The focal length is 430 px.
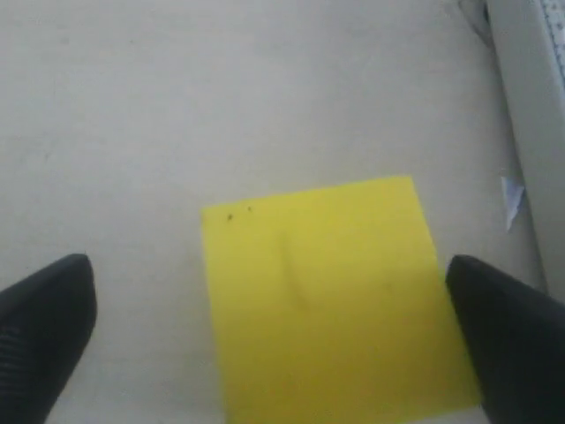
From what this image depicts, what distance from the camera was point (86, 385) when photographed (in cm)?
15.4

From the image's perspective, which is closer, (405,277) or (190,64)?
(405,277)

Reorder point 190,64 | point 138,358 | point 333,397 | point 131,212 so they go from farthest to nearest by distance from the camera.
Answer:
1. point 190,64
2. point 131,212
3. point 138,358
4. point 333,397

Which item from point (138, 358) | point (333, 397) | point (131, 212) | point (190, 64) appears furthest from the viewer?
point (190, 64)

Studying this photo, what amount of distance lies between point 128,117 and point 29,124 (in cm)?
4.2

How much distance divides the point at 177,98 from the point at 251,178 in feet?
0.173

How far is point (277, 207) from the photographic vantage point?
121mm

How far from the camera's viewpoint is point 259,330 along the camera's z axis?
4.26 inches

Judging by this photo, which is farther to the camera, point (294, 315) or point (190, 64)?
point (190, 64)

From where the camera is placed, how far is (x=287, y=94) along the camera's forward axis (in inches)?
8.01

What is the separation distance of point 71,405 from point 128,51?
15.2 centimetres

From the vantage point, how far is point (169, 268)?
0.559 ft

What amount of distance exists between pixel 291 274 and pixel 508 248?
0.112 metres

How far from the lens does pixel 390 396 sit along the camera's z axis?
0.104m

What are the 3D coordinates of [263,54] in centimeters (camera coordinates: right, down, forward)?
(-0.8, -6.7, 21.1)

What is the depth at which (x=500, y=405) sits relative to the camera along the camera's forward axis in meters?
0.100

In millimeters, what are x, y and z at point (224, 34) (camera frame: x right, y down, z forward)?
(-28, -78, 215)

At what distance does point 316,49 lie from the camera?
0.701 ft

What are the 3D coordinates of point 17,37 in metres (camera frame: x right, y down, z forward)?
(-0.126, -0.074, 0.209)

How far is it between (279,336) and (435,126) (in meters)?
0.134

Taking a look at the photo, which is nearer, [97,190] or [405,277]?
[405,277]

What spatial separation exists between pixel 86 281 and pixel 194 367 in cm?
6.2

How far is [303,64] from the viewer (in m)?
0.210
